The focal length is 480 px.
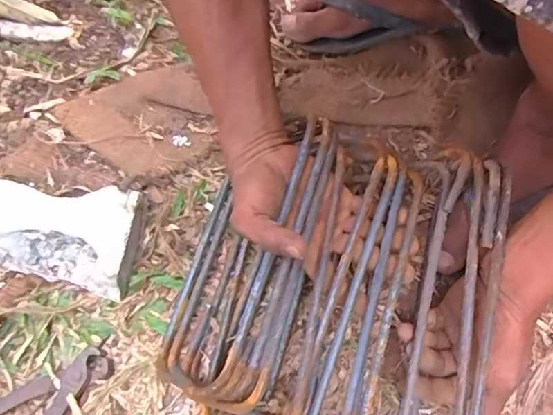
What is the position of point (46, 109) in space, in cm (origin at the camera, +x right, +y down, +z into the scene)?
(-23.4, -10.0, 52.2)

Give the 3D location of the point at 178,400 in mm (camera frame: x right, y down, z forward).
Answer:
(-82, 167, 416)

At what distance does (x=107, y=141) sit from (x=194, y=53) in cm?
17.4

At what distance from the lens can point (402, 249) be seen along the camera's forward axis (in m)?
0.364

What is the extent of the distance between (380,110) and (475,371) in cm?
28.3

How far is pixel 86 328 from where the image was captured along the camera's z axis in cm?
44.3

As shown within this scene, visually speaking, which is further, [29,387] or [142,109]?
[142,109]

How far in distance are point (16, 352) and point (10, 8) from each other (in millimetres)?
383

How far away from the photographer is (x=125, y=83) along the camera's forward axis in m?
0.536

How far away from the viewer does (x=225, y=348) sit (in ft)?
1.379

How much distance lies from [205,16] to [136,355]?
0.287 metres

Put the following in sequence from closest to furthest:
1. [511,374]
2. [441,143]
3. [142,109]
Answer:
[511,374]
[441,143]
[142,109]

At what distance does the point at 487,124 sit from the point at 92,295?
0.414m

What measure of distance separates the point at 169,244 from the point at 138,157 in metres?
0.098

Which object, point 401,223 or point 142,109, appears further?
point 142,109

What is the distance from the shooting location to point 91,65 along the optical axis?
546mm

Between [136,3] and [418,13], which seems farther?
[136,3]

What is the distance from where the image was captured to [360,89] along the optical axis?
1.660 feet

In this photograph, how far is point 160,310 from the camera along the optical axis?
0.449m

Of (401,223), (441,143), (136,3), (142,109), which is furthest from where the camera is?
(136,3)

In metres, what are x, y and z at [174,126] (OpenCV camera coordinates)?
(-0.105, -0.085, 0.521)

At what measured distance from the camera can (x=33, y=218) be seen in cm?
43.8

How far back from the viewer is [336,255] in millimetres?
378
